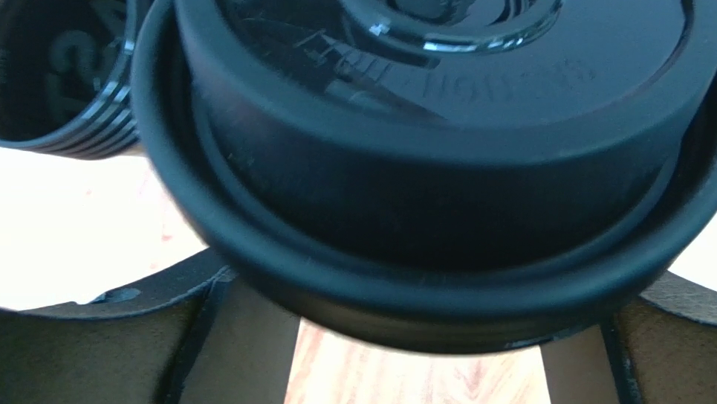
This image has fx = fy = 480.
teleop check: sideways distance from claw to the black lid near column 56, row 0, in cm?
16.5 centimetres left
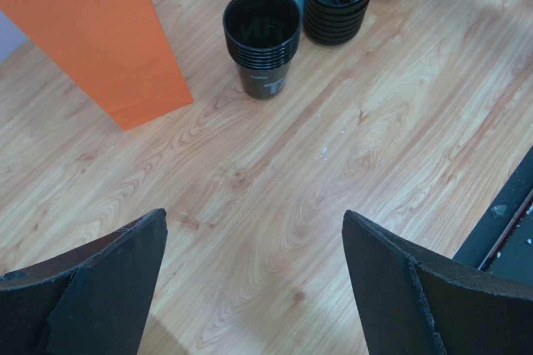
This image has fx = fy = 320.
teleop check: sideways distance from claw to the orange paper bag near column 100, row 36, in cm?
15.4 centimetres left
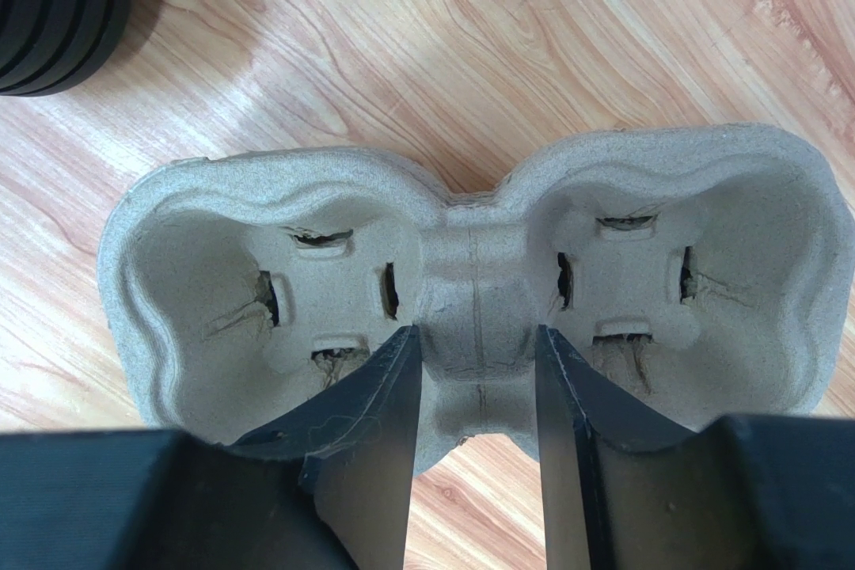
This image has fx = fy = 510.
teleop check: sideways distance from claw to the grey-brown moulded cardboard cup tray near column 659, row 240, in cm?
6.6 centimetres right
